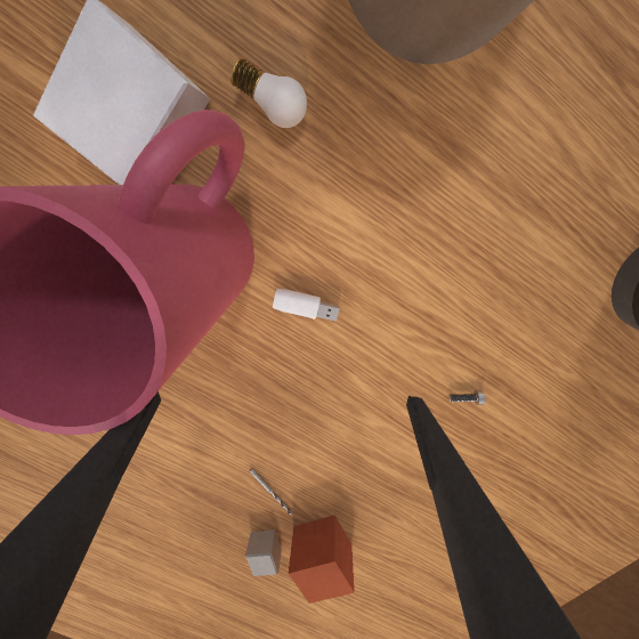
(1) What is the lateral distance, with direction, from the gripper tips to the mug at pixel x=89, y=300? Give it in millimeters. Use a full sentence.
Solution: The left-right offset of the mug at pixel x=89, y=300 with respect to the end effector is 91 millimeters left.
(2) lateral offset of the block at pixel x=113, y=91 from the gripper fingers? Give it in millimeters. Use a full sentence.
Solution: The TCP must translate sideways to align with the block at pixel x=113, y=91, by 72 millimeters left.
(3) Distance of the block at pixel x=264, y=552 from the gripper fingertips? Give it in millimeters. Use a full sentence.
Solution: From the fingertips, the distance to the block at pixel x=264, y=552 comes to 202 millimeters.
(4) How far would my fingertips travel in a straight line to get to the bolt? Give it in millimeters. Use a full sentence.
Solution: The gap between the jaw tips and the bolt is about 144 millimeters.
